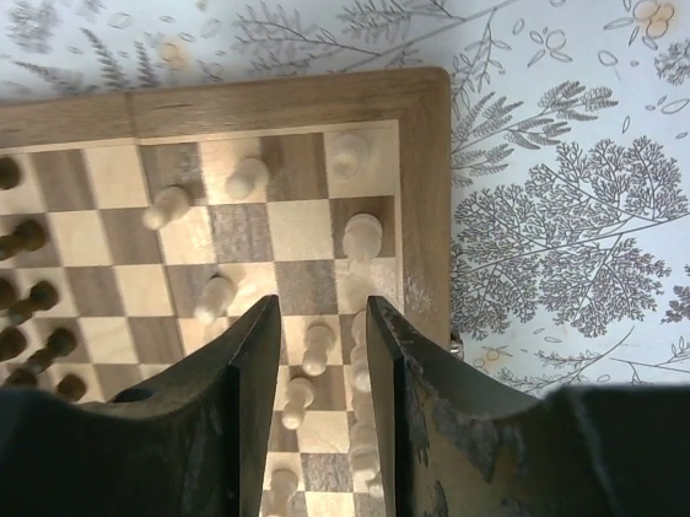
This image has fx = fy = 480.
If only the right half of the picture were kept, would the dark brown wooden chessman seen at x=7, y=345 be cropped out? yes
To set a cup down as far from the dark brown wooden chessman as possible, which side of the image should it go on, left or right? right
